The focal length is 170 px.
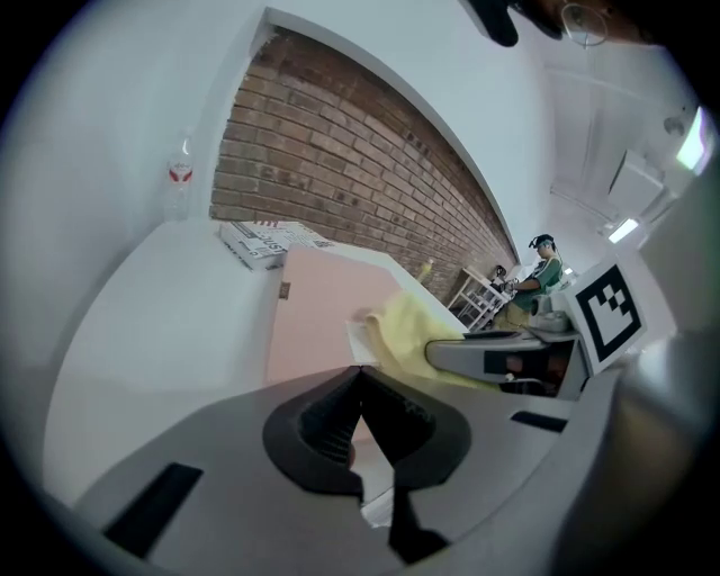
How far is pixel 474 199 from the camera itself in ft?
3.69

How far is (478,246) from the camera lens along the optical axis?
1.66m

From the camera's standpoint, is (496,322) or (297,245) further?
(496,322)

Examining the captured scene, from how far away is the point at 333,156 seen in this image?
571mm

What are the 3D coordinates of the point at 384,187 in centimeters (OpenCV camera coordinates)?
(13.3, -47.9, 75.2)

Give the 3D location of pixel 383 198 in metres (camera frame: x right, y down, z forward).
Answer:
(0.131, -0.436, 0.788)

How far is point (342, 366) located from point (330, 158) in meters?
0.71

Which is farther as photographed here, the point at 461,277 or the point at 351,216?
the point at 461,277

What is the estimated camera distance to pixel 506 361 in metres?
0.09

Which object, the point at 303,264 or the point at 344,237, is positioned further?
the point at 344,237

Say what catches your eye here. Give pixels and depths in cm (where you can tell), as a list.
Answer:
- clear bottle (181, 181)
- sheet (315, 315): 18.8 cm
- cloth (411, 332): 16.3 cm

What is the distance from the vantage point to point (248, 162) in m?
0.45

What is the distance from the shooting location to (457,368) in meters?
0.12

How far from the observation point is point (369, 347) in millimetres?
181

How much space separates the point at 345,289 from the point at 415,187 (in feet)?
2.82

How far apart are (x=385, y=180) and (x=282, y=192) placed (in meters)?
0.47

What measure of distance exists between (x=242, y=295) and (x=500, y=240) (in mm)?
2797

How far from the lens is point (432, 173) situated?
81.7cm
